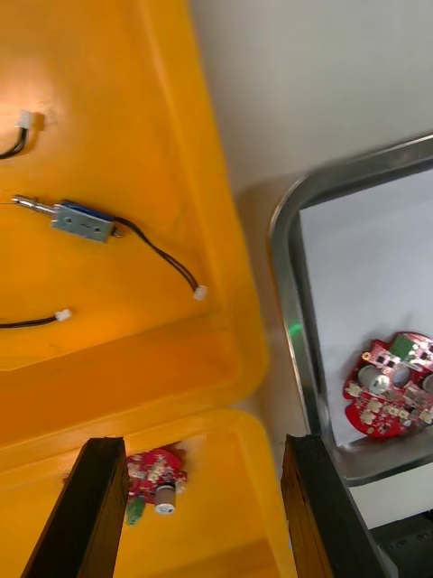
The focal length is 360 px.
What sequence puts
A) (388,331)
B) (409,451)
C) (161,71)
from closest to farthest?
(161,71)
(388,331)
(409,451)

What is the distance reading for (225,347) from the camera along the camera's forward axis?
20.4 cm

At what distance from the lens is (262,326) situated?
0.17m

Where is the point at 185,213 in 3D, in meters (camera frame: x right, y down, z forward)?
(-0.013, -0.039, 0.210)

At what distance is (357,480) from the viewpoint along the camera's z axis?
11.04 inches

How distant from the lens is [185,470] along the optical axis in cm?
29.4

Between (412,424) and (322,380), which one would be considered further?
(412,424)

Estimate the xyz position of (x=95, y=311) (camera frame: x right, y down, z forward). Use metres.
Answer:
(-0.072, 0.020, 0.227)

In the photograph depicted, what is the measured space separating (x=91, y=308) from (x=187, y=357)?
2.77 inches

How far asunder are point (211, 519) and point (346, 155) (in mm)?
327

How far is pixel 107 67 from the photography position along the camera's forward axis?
0.576 ft

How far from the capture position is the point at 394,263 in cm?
24.1

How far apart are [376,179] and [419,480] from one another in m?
0.31

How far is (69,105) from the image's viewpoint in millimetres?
180

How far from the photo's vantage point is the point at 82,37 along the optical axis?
0.556 ft

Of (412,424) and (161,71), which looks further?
(412,424)

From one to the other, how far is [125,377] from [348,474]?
0.674 ft

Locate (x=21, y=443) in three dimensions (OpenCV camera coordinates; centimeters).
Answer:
(-9.5, 8.3, 17.9)

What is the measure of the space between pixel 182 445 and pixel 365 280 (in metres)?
0.19

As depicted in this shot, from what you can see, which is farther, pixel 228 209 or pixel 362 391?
pixel 362 391

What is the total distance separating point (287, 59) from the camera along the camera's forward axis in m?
0.19

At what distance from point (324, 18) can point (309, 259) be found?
132mm

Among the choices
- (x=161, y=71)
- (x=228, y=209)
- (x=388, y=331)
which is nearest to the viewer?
(x=161, y=71)
